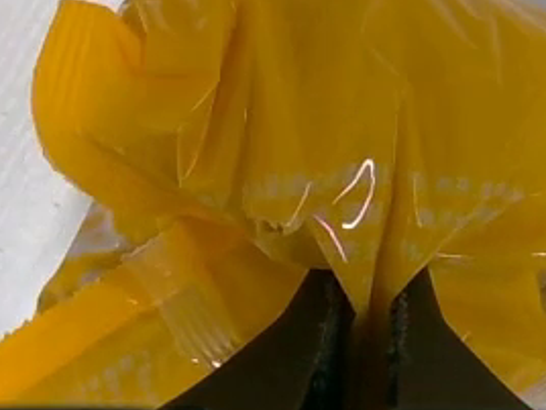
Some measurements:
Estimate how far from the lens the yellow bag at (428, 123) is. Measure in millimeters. About 132 mm
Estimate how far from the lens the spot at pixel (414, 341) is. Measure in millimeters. About 96 mm
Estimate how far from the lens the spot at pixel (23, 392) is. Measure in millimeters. About 142 mm
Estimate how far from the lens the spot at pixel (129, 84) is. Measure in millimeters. About 135 mm
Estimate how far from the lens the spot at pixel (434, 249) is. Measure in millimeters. About 130 mm
